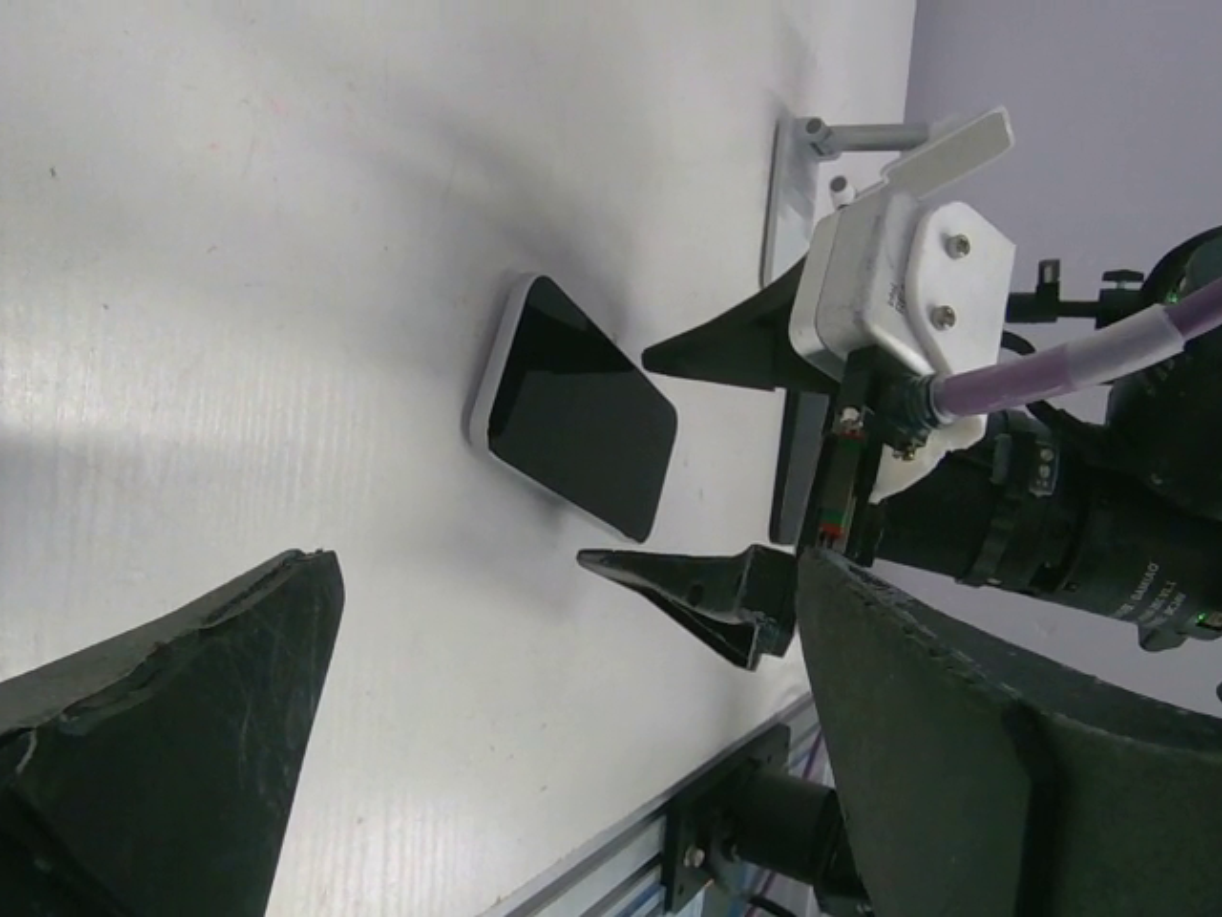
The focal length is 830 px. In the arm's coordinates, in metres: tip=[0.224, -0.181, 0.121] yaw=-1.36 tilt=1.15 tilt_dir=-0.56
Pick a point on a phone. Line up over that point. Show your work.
Phone: at (573, 419)
Going straight down, the gripper lands at: (203, 501)
Error right in the image: about 0.159 m
Error up in the image: about 0.007 m
Image right, in the arm's axes = (cos(yaw), sin(yaw)) = (cos(-1.36), sin(-1.36)) = (0.209, -0.978)
Image up, in the arm's axes = (-sin(yaw), cos(yaw)) = (0.978, 0.209)
Move = error right * image right + error up * image up = 0.159 * (0.209, -0.978) + 0.007 * (0.978, 0.209) = (0.040, -0.154) m
New position = tip + move = (0.224, -0.181) + (0.040, -0.154) = (0.264, -0.335) m
Length of the move = sqrt(0.040^2 + (-0.154)^2) = 0.159 m
Lined up already (within 0.02 m)? 0.159 >= 0.02, so no
